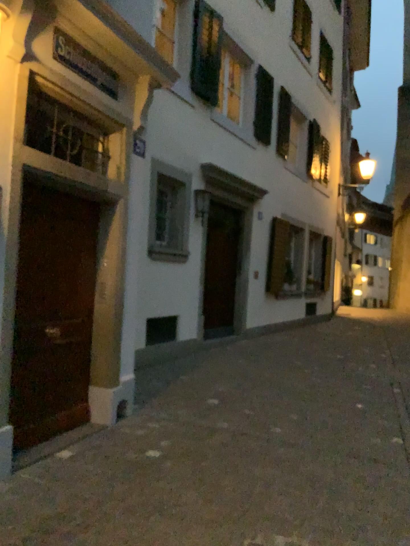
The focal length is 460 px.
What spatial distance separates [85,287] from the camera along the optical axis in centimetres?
377

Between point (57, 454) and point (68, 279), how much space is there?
125cm

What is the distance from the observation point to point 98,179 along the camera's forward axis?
11.6 ft

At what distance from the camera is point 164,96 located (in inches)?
183

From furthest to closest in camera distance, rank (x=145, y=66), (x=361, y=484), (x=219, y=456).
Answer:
(x=145, y=66), (x=219, y=456), (x=361, y=484)

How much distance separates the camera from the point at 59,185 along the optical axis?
3.18m

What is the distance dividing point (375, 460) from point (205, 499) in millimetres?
1462

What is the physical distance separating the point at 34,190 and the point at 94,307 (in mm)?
1157

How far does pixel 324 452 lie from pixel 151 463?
133 centimetres

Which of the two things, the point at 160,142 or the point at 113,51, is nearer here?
the point at 113,51

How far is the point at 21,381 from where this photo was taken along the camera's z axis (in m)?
2.97

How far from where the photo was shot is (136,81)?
379 centimetres

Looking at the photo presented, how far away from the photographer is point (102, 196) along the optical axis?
3.71m

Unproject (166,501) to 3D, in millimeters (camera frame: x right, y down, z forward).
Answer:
(-213, 1328, 2600)

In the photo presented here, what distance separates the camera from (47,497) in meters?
2.56

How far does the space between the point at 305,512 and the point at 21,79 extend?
9.82ft

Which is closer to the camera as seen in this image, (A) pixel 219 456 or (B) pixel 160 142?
(A) pixel 219 456

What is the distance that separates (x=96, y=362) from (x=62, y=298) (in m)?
0.66

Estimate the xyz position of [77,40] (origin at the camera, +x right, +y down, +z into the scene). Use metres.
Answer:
(-0.87, -1.55, 3.14)

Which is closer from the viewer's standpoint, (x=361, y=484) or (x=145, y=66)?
(x=361, y=484)

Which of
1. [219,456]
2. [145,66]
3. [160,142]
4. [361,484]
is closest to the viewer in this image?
[361,484]

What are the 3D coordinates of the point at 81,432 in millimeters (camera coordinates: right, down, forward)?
(-947, 1279, 3533)

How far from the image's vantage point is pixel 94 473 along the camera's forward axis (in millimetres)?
2871
